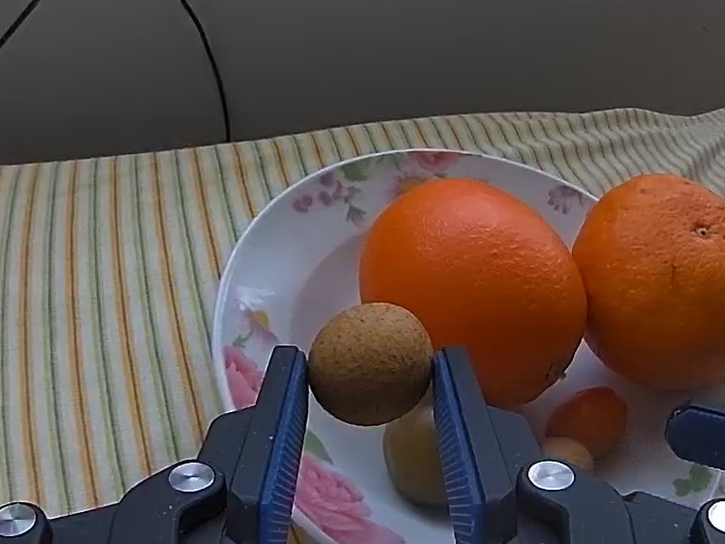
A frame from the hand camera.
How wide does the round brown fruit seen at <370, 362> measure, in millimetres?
Probably around 24 millimetres.
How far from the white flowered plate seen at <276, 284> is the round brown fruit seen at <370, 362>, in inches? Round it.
Somewhere around 3 inches.
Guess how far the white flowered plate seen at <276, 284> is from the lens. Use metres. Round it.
Close to 0.19 metres.
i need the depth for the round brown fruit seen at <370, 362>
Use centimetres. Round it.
Approximately 11 centimetres.
